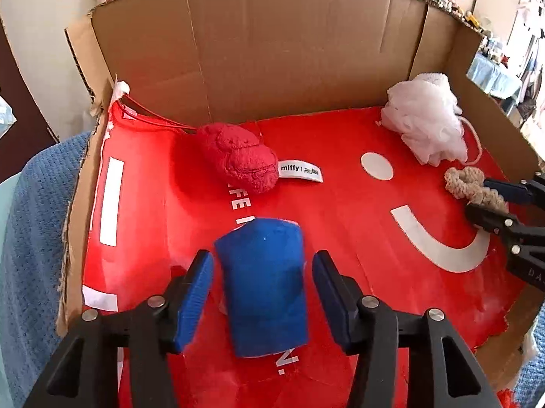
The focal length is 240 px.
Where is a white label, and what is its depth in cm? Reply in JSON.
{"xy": [299, 172], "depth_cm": 16.2}
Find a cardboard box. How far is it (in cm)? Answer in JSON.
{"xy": [264, 49], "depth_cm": 15.0}
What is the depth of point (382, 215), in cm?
15.2
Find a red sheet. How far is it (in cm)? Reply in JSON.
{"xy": [339, 197], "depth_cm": 16.0}
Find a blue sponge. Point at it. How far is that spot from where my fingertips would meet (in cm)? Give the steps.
Where the fingertips would meet: pixel (260, 257), depth ≈ 13.1 cm
Blue sponge: pixel (264, 288), depth ≈ 11.4 cm
Ahead = object depth − fingertip depth = 11.4 − 13.1 = -1.7 cm
Right of the fingertips ≈ 0.2 cm
Down from the fingertips ≈ 1.2 cm
Distance = √(ahead² + right² + down²) = √((-1.7)² + 0.2² + 1.2²) = 2.1 cm
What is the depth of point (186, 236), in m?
0.135
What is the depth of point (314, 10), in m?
0.128
